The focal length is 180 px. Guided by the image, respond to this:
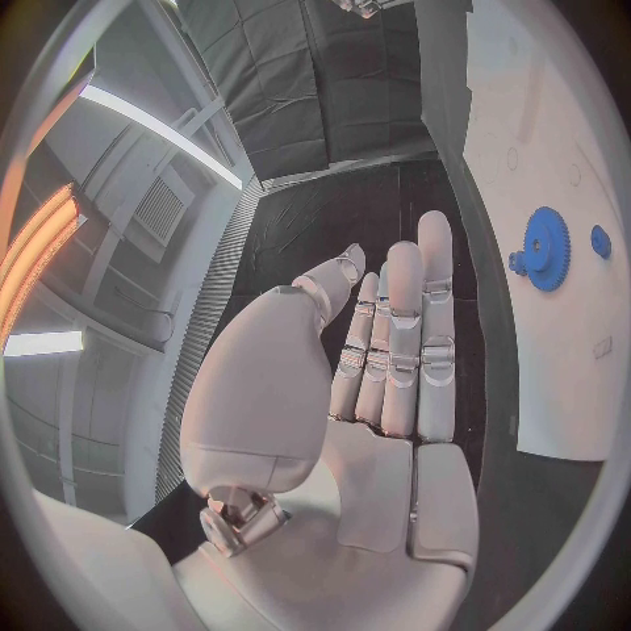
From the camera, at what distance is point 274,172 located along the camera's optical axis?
50.54 inches

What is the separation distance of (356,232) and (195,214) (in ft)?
7.040

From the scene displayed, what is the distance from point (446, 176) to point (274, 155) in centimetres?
122.4

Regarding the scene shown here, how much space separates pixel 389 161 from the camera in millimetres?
1043

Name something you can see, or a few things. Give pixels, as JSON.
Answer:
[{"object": "gear", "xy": [546, 249]}]

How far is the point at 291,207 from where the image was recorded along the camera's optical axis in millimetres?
1240

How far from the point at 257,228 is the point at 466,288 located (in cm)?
141.2

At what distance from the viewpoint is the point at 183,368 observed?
1.066 meters

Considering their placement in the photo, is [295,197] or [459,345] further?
[295,197]

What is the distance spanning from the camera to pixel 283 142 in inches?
41.94

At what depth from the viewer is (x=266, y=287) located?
1.026m

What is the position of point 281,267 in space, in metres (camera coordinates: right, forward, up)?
(-0.218, 1.038, 0.231)

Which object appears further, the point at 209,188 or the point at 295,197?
the point at 209,188

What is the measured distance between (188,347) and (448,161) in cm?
159.1

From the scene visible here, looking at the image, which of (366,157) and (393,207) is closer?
(393,207)

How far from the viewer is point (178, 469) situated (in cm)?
75.8

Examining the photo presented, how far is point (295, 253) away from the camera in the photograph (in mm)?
1038

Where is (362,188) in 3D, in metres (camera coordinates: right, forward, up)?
(0.279, 1.029, 0.658)
